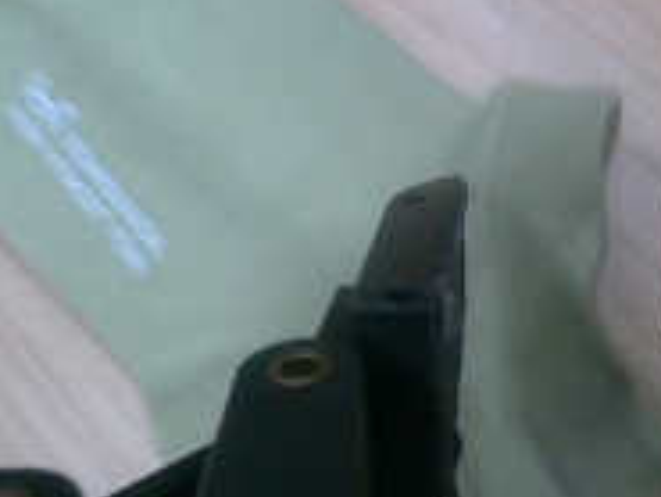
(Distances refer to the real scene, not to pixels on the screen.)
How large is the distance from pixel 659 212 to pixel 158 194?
9.2cm

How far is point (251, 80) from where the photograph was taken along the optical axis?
15.7cm

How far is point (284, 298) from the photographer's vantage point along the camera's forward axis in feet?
0.465

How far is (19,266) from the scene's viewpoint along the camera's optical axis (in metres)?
0.155

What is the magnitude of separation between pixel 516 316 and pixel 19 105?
10.5cm

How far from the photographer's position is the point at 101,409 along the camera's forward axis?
0.143m

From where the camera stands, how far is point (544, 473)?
0.123 metres

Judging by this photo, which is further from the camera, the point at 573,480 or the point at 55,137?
the point at 55,137

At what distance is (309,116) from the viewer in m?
0.152

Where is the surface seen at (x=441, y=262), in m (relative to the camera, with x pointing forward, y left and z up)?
(0.078, -0.011, -0.001)

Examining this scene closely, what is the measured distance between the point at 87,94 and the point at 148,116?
14mm

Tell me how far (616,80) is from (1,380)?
0.401ft

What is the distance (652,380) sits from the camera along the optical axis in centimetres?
12.3

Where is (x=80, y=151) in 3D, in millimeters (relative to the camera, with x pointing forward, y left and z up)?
(160, 46, 19)

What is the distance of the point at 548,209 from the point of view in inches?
5.27

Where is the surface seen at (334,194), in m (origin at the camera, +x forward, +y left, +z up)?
(0.146, -0.001, 0.010)

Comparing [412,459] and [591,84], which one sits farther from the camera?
[591,84]

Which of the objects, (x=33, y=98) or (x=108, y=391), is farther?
(x=33, y=98)

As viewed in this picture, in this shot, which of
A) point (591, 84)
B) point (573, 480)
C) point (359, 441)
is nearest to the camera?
point (359, 441)

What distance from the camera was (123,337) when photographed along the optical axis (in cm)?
14.6

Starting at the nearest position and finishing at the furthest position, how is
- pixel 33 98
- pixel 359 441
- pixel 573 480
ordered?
pixel 359 441, pixel 573 480, pixel 33 98

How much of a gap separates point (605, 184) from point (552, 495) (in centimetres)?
5.5

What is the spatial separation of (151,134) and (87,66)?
2.2 centimetres
